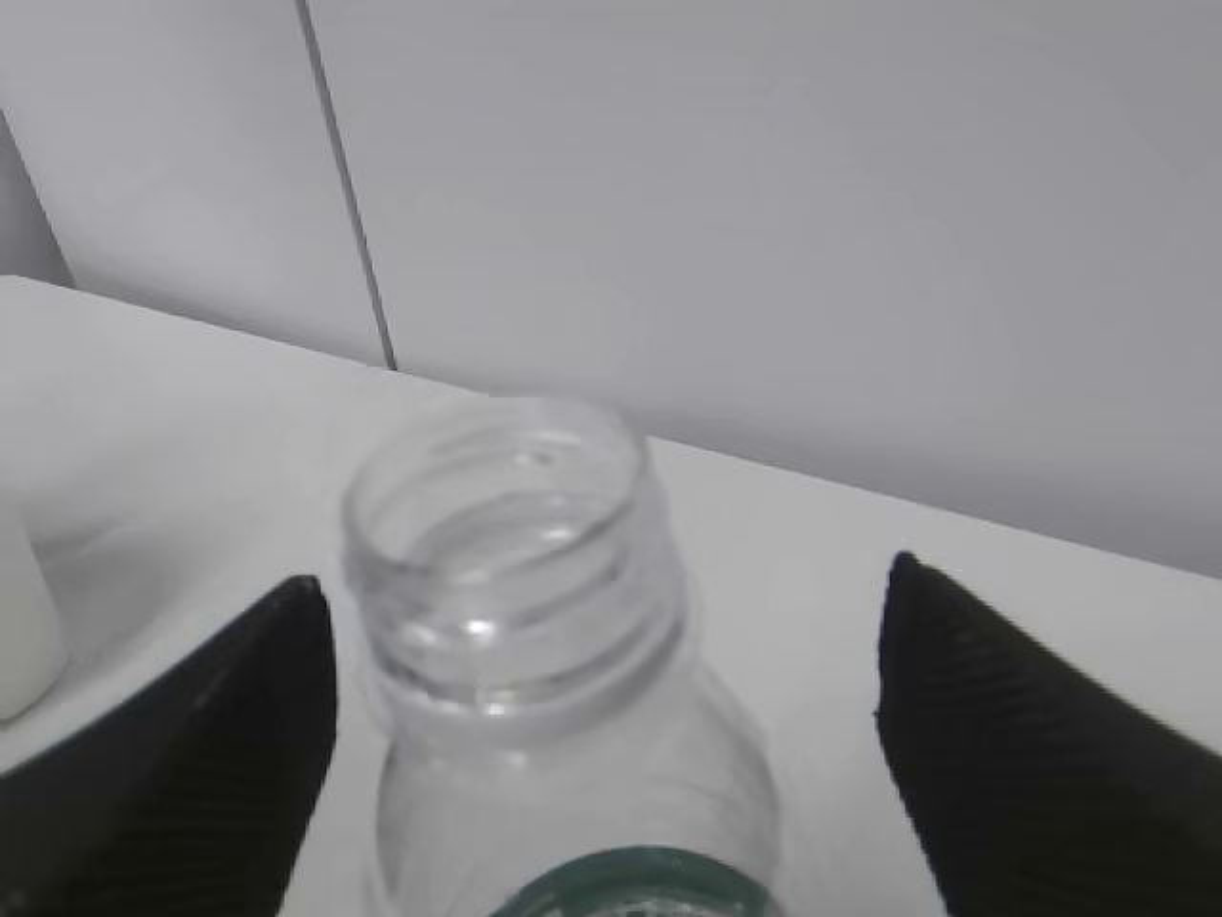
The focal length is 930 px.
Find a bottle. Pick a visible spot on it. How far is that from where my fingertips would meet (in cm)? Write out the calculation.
Where the fingertips would meet: at (606, 621), depth ≈ 12.1 cm
Bottle: at (575, 772), depth ≈ 26.7 cm
Forward = object depth - fingertip depth = 26.7 - 12.1 = 14.6 cm
Right of the fingertips ≈ -1.0 cm
Down from the fingertips ≈ 7.3 cm
Straight-line distance = √(forward² + right² + down²) = √(14.6² + (-1.0)² + 7.3²) = 16.4 cm
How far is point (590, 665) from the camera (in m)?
0.301
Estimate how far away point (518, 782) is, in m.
0.266
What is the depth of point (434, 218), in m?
0.460
